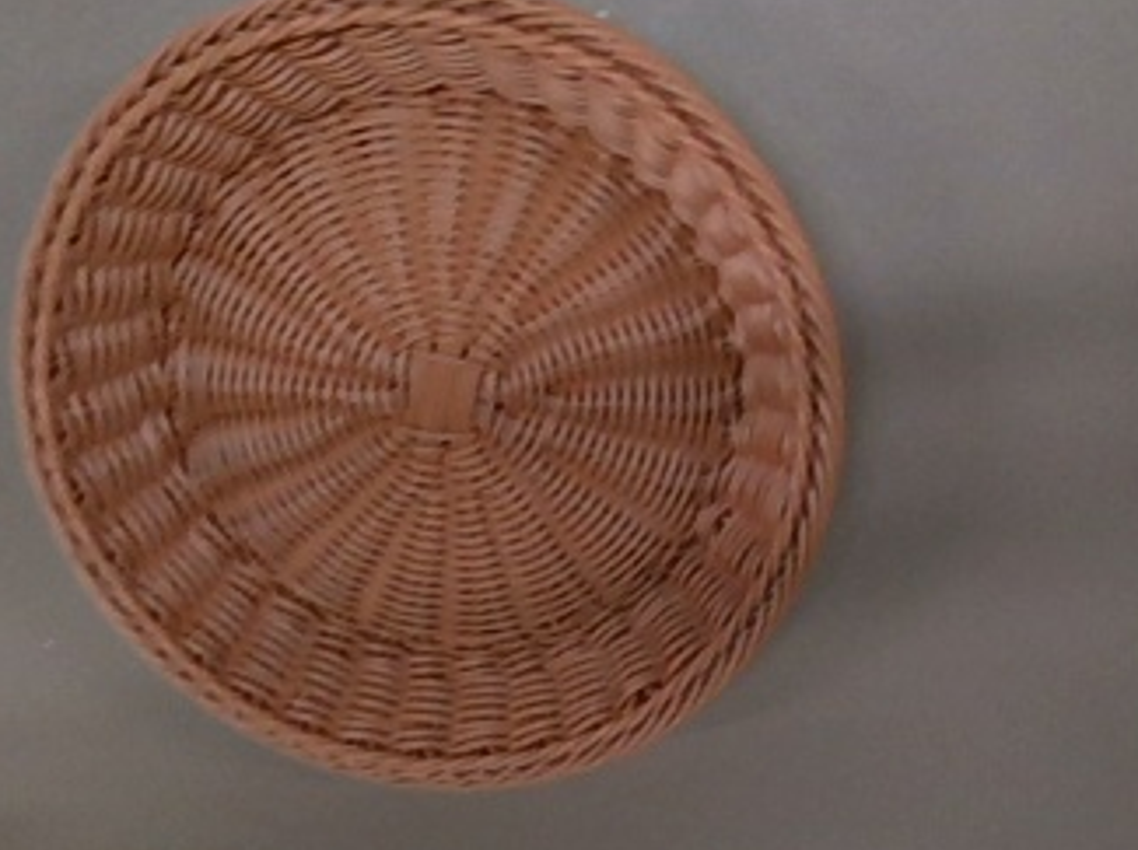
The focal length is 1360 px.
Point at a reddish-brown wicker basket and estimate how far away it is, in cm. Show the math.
Position in the image: (428, 337)
Edges: (132, 82), (727, 675)
Size in the image = √((727 - 132)² + (675 - 82)²) = 840 px
Actual size ≈ 28.7 cm
Depth = focal length × actual size / size in the image = 1360 × 28.7 / 840 = 46.5 cm
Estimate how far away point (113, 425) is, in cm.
50.2
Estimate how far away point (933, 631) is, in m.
0.562
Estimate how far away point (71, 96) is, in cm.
49.8
